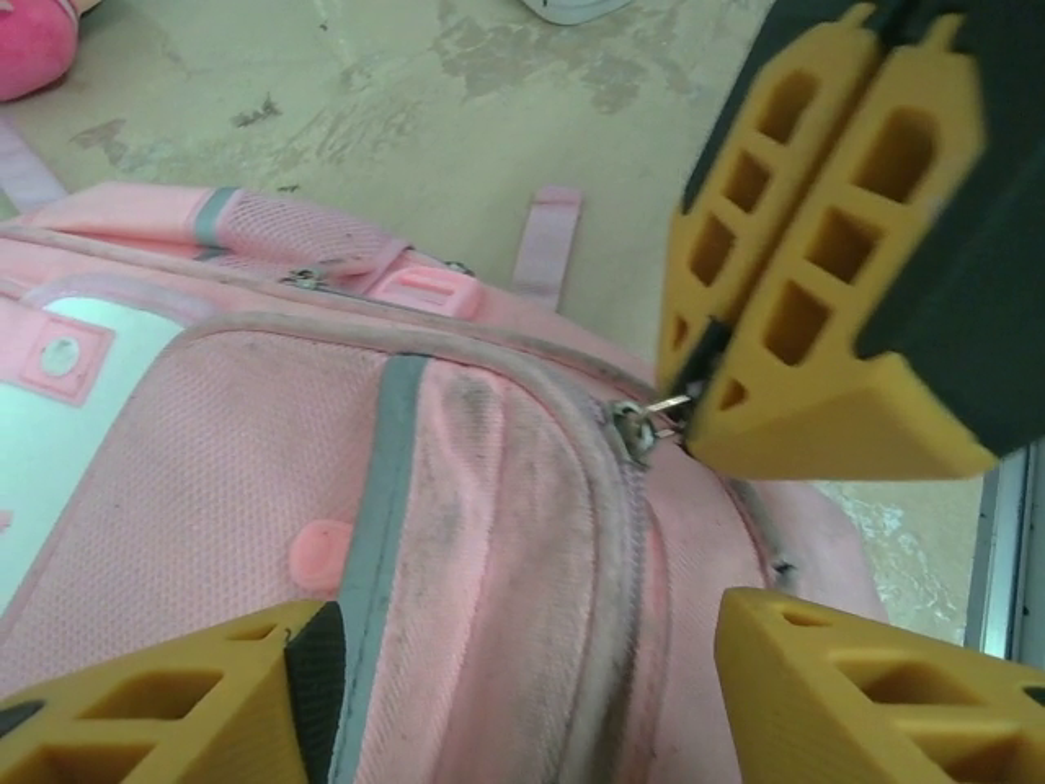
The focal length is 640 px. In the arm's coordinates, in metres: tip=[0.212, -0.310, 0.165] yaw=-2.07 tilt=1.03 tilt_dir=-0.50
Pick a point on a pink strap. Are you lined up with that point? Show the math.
Pink strap: pixel (542, 262)
Going straight down, the gripper lands at: (529, 731)
Error right in the picture ≈ 0.007 m
Error up in the picture ≈ 0.218 m
Picture right, in the arm's axes = (cos(yaw), sin(yaw)) = (cos(-2.07), sin(-2.07)) = (-0.479, -0.878)
Picture up, in the arm's axes = (-sin(yaw), cos(yaw)) = (0.878, -0.479)
Move = error right × picture right + error up × picture up = 0.007 × (-0.479, -0.878) + 0.218 × (0.878, -0.479) = (0.188, -0.111) m
Goal = tip + move = (0.212, -0.310) + (0.188, -0.111) = (0.400, -0.421) m
Length of the move = √(0.188² + (-0.111)²) = 0.218 m
Lined up (within 0.02 m)? 0.218 ≥ 0.02, so no
